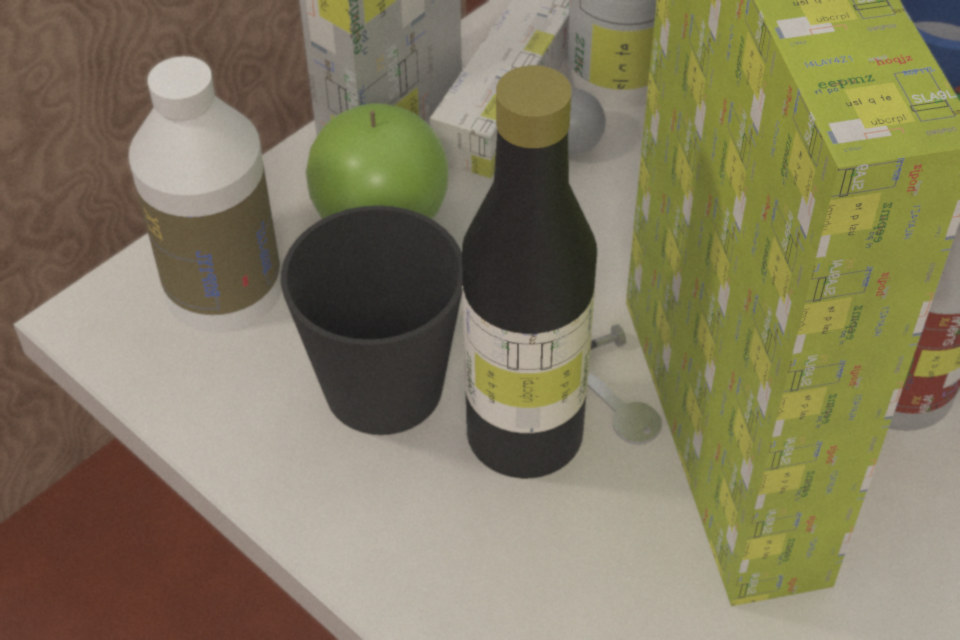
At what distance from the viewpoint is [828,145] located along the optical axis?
1.626ft

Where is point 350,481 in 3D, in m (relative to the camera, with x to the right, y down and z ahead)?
(-0.065, 0.081, 0.759)

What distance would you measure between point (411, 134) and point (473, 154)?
7.2cm

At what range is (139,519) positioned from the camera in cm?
151.7

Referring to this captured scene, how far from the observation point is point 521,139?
1.973ft

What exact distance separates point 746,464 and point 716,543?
0.084 metres

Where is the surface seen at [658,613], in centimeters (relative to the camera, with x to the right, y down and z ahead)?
(8.3, 13.7, 71.1)

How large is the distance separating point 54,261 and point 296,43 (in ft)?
1.011

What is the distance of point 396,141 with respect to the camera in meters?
0.812

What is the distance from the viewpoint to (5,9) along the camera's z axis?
1.171m

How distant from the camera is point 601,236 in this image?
0.863 meters

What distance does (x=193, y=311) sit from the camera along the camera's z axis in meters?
0.809

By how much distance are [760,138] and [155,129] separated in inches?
12.35

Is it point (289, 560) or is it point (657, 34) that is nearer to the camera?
point (657, 34)

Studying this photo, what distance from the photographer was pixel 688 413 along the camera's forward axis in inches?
28.86

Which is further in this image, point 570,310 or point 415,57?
point 415,57

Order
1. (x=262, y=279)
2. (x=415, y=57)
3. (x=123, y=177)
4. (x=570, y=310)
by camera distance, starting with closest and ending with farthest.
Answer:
1. (x=570, y=310)
2. (x=262, y=279)
3. (x=415, y=57)
4. (x=123, y=177)
